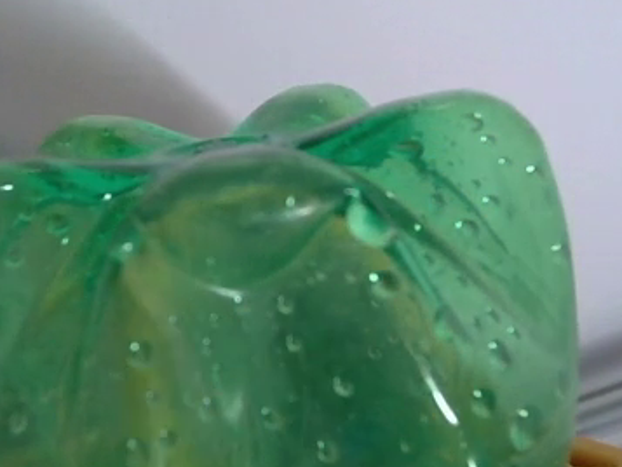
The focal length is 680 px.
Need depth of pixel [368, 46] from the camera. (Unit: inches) 21.1
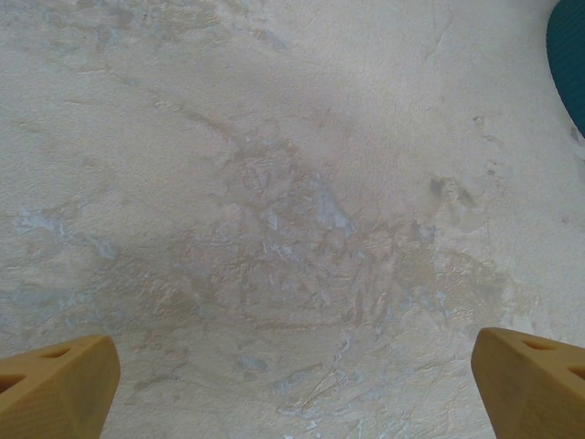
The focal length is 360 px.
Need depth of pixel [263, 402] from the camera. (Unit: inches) 5.6
